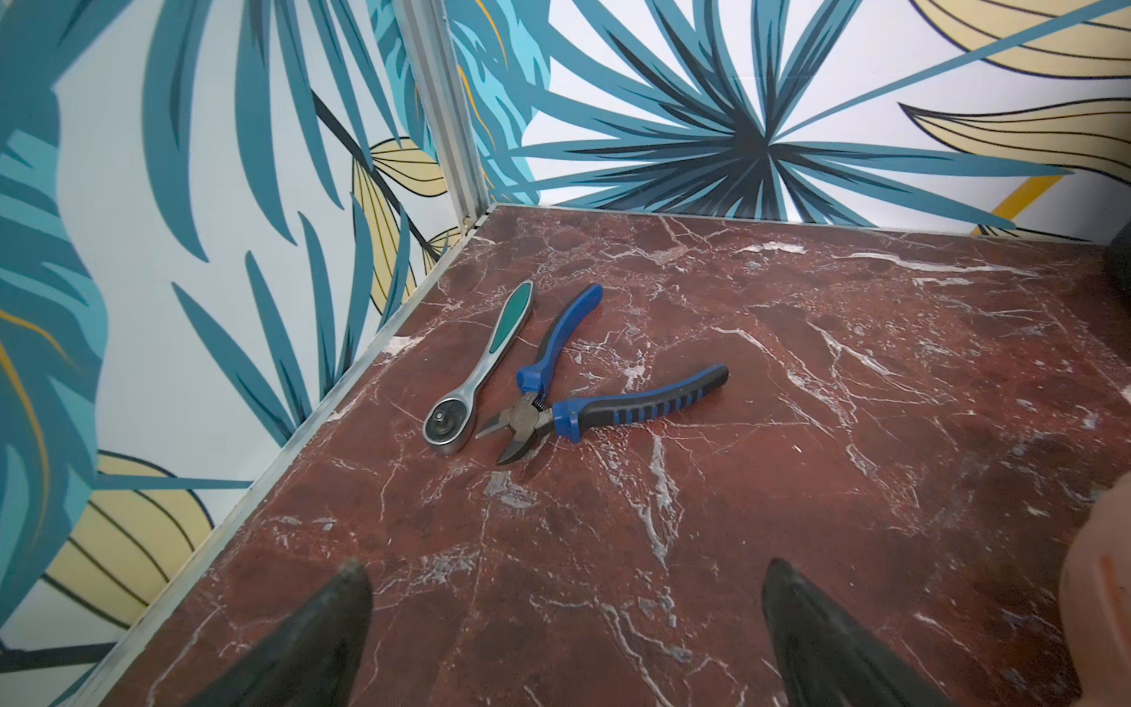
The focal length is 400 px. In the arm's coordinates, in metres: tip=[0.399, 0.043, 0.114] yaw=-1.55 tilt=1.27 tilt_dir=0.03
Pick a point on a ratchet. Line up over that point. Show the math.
Ratchet: pixel (483, 373)
Spot straight below the gripper: (577, 668)
Offset right in the picture: about -0.059 m
Offset up in the picture: about 0.151 m
Picture right, in the arm's axes = (cos(yaw), sin(yaw)) = (cos(-1.55), sin(-1.55)) = (0.021, -1.000)
Picture up, in the arm's axes = (-sin(yaw), cos(yaw)) = (1.000, 0.021)
Move = offset right * picture right + offset up * picture up = -0.059 * (0.021, -1.000) + 0.151 * (1.000, 0.021) = (0.150, 0.062) m
Target = tip + move = (0.399, 0.043) + (0.150, 0.062) = (0.549, 0.105) m
Length of the move = sqrt(0.150^2 + 0.062^2) = 0.162 m
Lined up already (within 0.02 m)? 0.162 >= 0.02, so no
